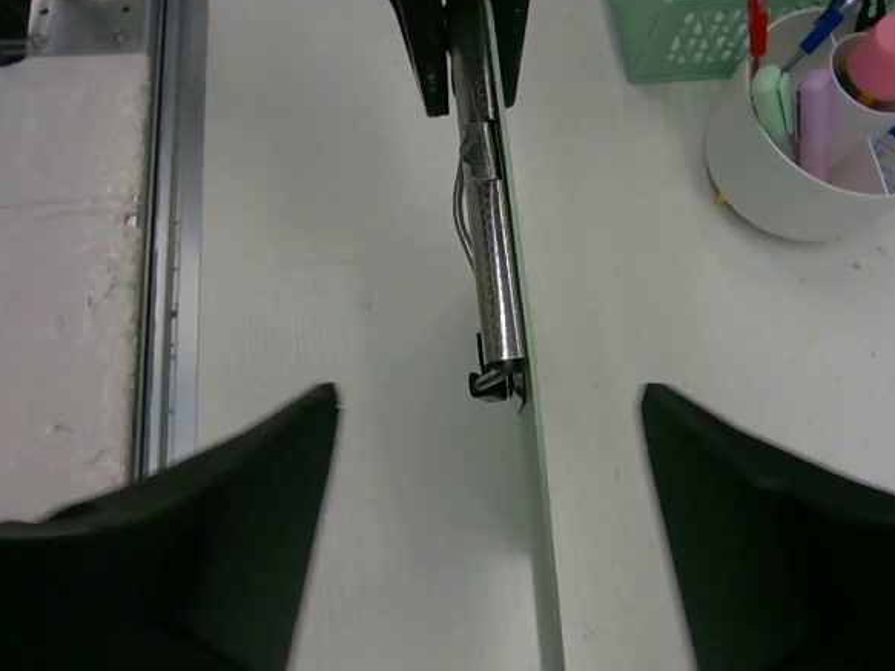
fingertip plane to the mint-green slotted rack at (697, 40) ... 14.9 in.
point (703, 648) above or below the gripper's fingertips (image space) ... Below.
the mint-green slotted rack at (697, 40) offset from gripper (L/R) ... Right: 6.3 in.
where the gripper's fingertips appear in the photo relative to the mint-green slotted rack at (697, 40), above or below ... Below.
